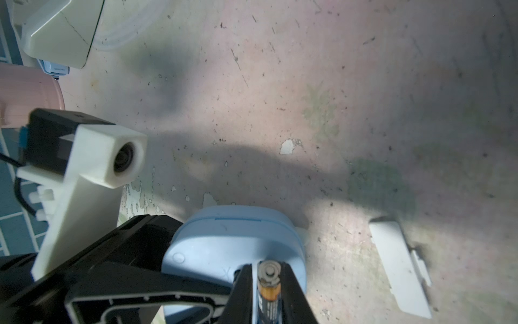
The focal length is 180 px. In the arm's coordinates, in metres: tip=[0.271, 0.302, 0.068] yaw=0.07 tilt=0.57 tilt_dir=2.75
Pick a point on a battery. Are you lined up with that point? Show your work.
Battery: pixel (269, 283)
Spot straight below the gripper: (297, 224)
Gap right in the image ≈ 0.012 m (measured parallel to the ground, though from here the point appears left of the landing spot)
Gap up in the image ≈ 0.010 m (measured parallel to the ground, though from here the point appears below the landing spot)
Image right, in the arm's axes = (cos(yaw), sin(yaw)) = (cos(0.07), sin(0.07)) = (0.998, 0.070)
Image up, in the arm's axes = (-sin(yaw), cos(yaw)) = (-0.070, 0.998)
Move = gap right · image right + gap up · image up = 0.012 · (0.998, 0.070) + 0.010 · (-0.070, 0.998) = (0.011, 0.011) m
Goal = tip + move = (0.271, 0.302) + (0.011, 0.011) = (0.282, 0.313) m
Length of the move = √(0.011² + 0.011²) = 0.016 m
Lined up (within 0.02 m)? 0.016 < 0.02, so yes
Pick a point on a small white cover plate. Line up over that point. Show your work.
Small white cover plate: pixel (398, 263)
Spot straight below the gripper: (297, 224)
Gap right in the image ≈ 0.065 m
Gap up in the image ≈ -0.007 m
Image right, in the arm's axes = (cos(yaw), sin(yaw)) = (cos(0.07), sin(0.07)) = (0.998, 0.070)
Image up, in the arm's axes = (-sin(yaw), cos(yaw)) = (-0.070, 0.998)
Move = gap right · image right + gap up · image up = 0.065 · (0.998, 0.070) + (-0.007) · (-0.070, 0.998) = (0.065, -0.002) m
Goal = tip + move = (0.271, 0.302) + (0.065, -0.002) = (0.336, 0.300) m
Length of the move = √(0.065² + (-0.002)²) = 0.065 m
Already lined up (within 0.02 m)? 0.065 ≥ 0.02, so no
